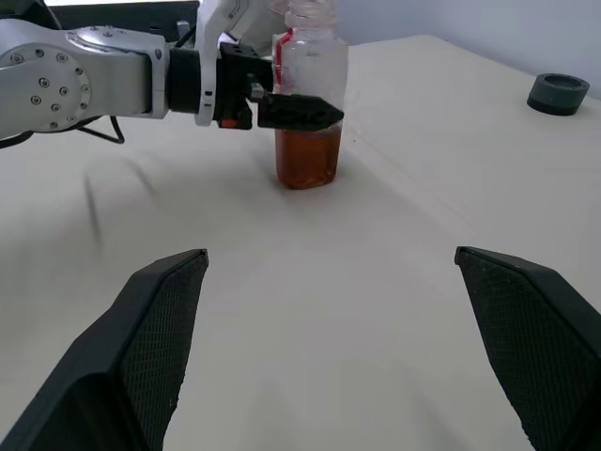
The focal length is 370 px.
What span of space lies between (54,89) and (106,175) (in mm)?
147

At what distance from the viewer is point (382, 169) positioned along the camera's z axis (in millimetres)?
408

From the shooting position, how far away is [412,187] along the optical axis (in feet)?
1.255

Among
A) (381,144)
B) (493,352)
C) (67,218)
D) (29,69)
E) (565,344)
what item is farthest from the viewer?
(381,144)

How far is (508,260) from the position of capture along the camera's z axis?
0.278 feet

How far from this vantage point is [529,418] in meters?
0.072

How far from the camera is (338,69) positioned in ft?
1.043

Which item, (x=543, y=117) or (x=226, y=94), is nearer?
(x=226, y=94)

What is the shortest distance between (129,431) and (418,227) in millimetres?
307

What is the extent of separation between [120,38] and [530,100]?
55.3 centimetres

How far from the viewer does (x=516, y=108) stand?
542mm

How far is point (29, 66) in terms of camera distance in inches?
9.57

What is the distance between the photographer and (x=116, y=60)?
272mm

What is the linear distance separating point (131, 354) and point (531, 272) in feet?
0.258

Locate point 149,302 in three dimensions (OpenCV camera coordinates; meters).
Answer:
(-0.027, 0.014, 0.069)

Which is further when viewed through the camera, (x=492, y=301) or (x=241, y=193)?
(x=241, y=193)

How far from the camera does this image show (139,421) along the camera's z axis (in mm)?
62

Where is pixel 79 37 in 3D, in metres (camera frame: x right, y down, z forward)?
(-0.159, -0.140, 0.271)

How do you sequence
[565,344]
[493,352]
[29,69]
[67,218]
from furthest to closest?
[67,218] > [29,69] > [493,352] > [565,344]

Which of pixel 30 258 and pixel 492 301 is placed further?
pixel 30 258

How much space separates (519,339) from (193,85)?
0.958ft

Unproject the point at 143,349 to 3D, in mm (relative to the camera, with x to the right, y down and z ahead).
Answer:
(-26, 21, 63)

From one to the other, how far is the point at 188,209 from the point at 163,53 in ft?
0.445
